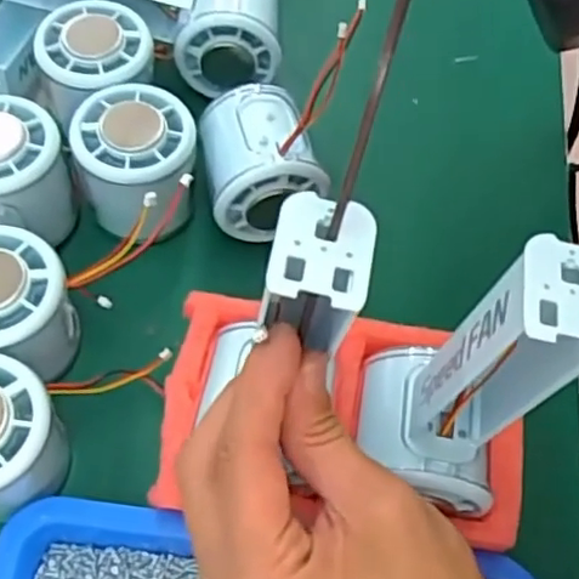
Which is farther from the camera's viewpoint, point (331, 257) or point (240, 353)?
point (240, 353)

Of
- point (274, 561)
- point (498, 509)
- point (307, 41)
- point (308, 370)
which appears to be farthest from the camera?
point (307, 41)

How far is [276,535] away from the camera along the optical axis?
0.614 feet

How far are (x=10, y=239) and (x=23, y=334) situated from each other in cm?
4.5

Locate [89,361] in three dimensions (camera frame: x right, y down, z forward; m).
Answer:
(-0.095, 0.034, 0.342)

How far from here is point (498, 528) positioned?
28.2 centimetres

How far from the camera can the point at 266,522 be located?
18.7 cm

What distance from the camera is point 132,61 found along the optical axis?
0.368 metres

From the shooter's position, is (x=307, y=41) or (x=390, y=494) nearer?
(x=390, y=494)

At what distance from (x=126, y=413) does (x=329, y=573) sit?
0.606 ft

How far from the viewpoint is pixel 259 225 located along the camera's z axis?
36.8 cm

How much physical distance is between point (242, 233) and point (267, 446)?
19.6 centimetres

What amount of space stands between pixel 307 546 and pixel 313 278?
0.071 m

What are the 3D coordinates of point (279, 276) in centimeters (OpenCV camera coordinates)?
(-0.3, -0.3, 18.7)

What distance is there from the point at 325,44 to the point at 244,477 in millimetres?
404

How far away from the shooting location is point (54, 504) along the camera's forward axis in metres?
0.285

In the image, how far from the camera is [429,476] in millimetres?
263

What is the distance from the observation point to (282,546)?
187mm

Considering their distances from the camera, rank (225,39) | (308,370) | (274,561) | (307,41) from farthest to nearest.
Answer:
1. (307,41)
2. (225,39)
3. (308,370)
4. (274,561)

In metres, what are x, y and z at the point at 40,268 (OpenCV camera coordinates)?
(-0.104, -0.009, 0.303)

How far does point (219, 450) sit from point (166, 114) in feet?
0.673

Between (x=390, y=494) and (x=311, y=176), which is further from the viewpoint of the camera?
(x=311, y=176)

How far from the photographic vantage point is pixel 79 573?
286 millimetres
